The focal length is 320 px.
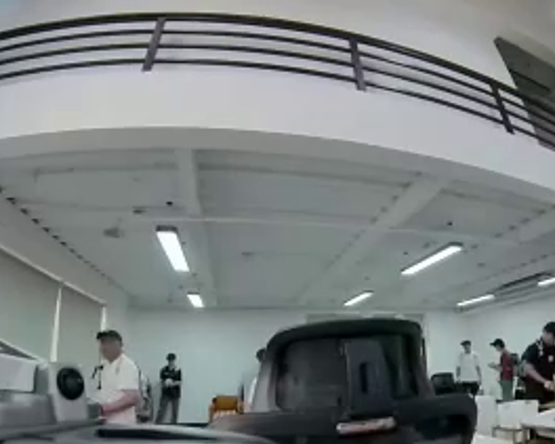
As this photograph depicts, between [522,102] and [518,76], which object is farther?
[518,76]

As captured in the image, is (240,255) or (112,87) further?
(240,255)

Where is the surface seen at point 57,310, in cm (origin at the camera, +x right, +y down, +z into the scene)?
(-307.4, 105.1, 387.0)

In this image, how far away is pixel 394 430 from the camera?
15.51 inches

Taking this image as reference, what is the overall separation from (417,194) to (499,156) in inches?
29.01

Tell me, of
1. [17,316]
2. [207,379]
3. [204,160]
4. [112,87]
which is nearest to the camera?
[112,87]

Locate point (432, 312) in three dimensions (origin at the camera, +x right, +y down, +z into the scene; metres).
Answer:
(2.129, 1.169, 3.907)

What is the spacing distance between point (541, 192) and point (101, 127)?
3237mm

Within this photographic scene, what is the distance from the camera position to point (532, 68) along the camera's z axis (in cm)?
342.8

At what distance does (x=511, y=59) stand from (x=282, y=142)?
11.754 ft

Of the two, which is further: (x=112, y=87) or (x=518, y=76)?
(x=518, y=76)

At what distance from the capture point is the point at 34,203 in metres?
2.960

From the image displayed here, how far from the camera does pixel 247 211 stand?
10.522 ft

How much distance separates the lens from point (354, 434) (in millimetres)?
383

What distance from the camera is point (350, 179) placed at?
2761 mm

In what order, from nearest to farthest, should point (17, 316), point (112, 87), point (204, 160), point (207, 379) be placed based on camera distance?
1. point (112, 87)
2. point (204, 160)
3. point (17, 316)
4. point (207, 379)

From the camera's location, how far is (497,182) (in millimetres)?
2165

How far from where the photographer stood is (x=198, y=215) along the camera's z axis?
3022 millimetres

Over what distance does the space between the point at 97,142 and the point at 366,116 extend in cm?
172.4

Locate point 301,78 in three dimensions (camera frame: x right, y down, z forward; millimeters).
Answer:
(169, -1103, 2451)

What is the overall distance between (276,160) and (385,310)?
2.950 meters

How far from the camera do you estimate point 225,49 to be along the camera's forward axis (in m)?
2.533

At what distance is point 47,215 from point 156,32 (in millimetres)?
2169
